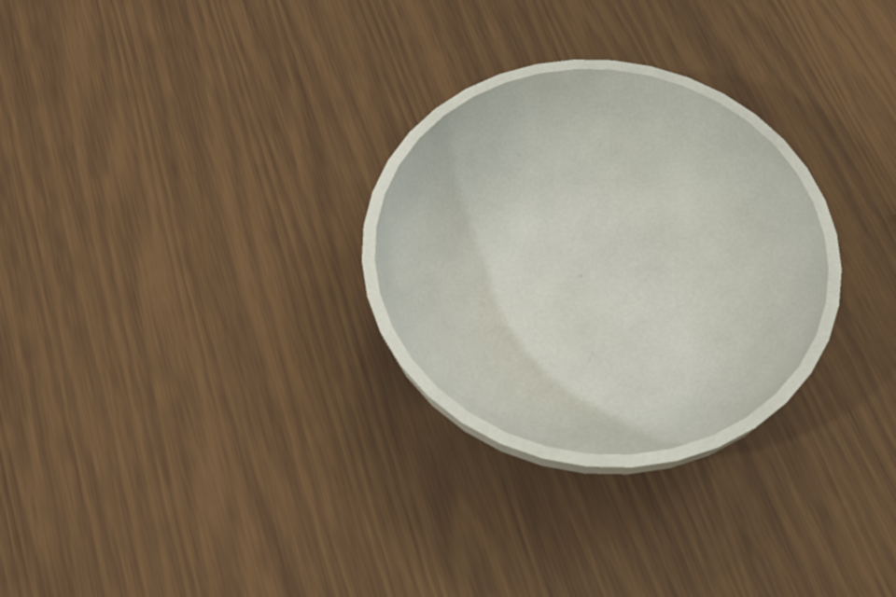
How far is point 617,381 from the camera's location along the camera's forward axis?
371 mm

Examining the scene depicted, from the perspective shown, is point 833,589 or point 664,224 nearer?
point 833,589

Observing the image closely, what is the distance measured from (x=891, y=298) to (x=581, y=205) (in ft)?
0.277

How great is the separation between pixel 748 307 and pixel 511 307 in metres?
0.060

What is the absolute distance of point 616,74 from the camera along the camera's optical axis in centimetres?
38.2

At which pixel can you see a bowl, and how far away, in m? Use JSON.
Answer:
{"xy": [601, 266], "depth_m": 0.387}

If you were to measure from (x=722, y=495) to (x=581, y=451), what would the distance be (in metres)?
0.038

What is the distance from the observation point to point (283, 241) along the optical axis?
395 mm

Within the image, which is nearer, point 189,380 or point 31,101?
point 189,380

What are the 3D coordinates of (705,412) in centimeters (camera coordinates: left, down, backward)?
(-6.2, 2.8, -35.8)

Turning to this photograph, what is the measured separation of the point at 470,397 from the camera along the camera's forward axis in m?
0.359

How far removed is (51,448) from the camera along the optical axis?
1.198ft

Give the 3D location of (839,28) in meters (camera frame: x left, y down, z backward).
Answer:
(-0.114, -0.079, -0.433)

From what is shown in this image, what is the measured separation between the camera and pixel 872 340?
0.382 metres

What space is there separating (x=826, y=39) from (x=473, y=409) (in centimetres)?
16.4

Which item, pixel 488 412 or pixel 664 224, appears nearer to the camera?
pixel 488 412

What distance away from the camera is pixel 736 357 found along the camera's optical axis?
0.368 meters

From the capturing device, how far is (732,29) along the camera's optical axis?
43.3 centimetres
